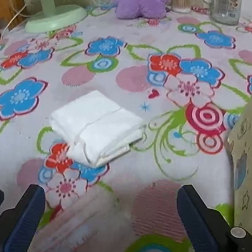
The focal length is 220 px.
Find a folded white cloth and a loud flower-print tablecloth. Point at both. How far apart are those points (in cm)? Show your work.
Folded white cloth: at (98, 131), depth ≈ 20.3 cm
Loud flower-print tablecloth: at (27, 101), depth ≈ 29.6 cm
Offset across the image ≈ 11.6 cm
Depth offset = 29.6 - 20.3 = 9.3 cm
Straight-line distance = sqrt(offset across the image^2 + depth offset^2) = sqrt(11.6^2 + 9.3^2) = 14.9 cm
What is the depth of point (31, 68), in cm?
36.0
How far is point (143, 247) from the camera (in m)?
0.15
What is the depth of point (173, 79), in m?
0.29
